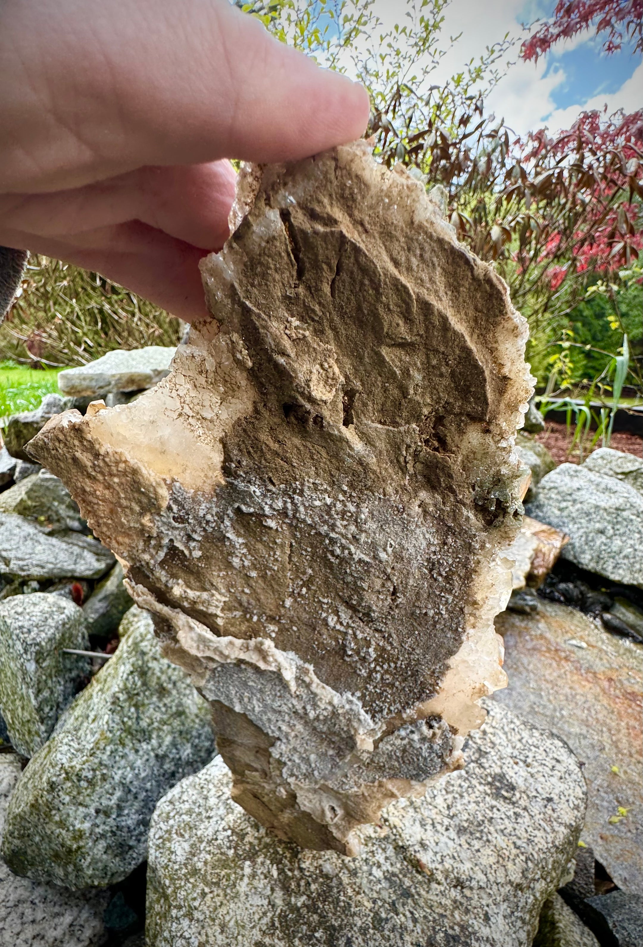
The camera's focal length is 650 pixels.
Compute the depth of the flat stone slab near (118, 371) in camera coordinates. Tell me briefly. About 174 centimetres from the camera.
